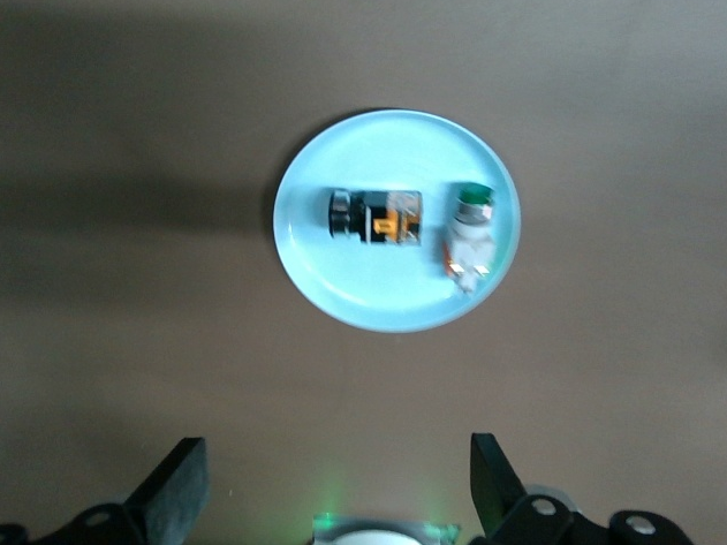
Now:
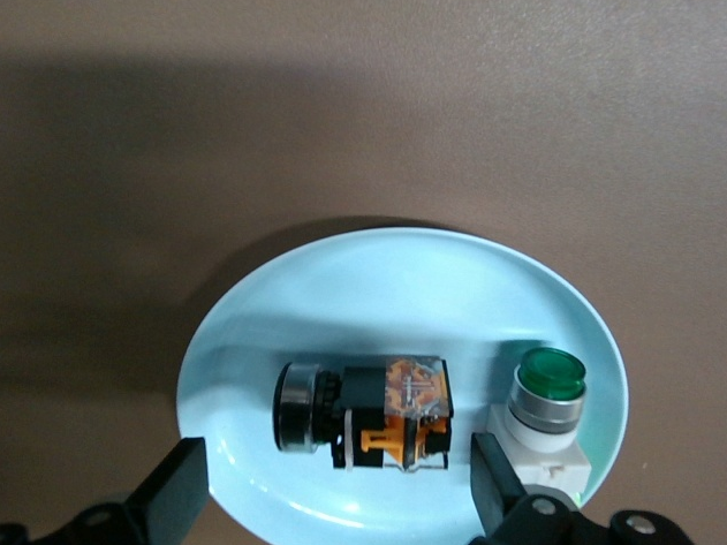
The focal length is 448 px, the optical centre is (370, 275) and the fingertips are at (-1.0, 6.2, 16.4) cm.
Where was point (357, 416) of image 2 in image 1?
[373, 211]
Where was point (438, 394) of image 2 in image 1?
[416, 205]
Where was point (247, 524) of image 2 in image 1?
[305, 291]
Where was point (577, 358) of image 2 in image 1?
[491, 188]
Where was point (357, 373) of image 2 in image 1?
[372, 193]
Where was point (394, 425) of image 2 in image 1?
[392, 218]
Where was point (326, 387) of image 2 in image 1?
[356, 203]
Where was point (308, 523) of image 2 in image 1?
[336, 298]
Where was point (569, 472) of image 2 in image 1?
[485, 249]
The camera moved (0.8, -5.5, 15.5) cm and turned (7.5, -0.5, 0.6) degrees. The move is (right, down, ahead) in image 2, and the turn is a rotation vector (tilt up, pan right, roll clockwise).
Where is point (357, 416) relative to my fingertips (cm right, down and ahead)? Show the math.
In image 1: (373, 211)
Lens distortion: small
With the camera's turn undone = (373, 211) rotated by (-7.5, 0.5, -0.6) degrees = (377, 270)
Shift in y = 270 - 416 = -146 px
Pixels from centre = 270 - 275 = -5 px
Depth = (focal length * move down - pixels from centre * move ahead) / shift = (448 * (-5.5) - (-5) * 15.5) / (-146) = (-2464 - (-77.5)) / (-146) = -2386.5 / (-146) = 16.3 cm
Right of the camera = (x - centre x) * depth / focal length = (357 - 370) * 16.3 / 448 = -0.5 cm
Down from the camera = (y - centre y) * depth / focal length = (416 - 275) * 16.3 / 448 = 5.1 cm
From the fingertips = (right, down, depth) - fingertips = (-0.5, 5.1, 16.3) - (-1.0, 6.2, 16.4) = (0.5, -1.1, -0.1) cm
Between the fingers? maybe
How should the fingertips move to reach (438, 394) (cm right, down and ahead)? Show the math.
In image 1: (416, 205)
Lens distortion: small
With the camera's turn undone = (416, 205) rotated by (-7.5, 0.5, -0.6) degrees = (419, 264)
Shift in y = 264 - 394 = -130 px
Pixels from centre = 264 - 275 = -11 px
Depth = (focal length * move down - pixels from centre * move ahead) / shift = (448 * (-5.5) - (-11) * 15.5) / (-130) = (-2464 - (-170.5)) / (-130) = -2293.5 / (-130) = 17.6 cm
Right of the camera = (x - centre x) * depth / focal length = (438 - 370) * 17.6 / 448 = 2.7 cm
Down from the camera = (y - centre y) * depth / focal length = (394 - 275) * 17.6 / 448 = 4.7 cm
From the fingertips = (right, down, depth) - fingertips = (2.7, 4.7, 17.6) - (-1.0, 6.2, 16.4) = (3.7, -1.5, 1.2) cm
Between the fingers? maybe
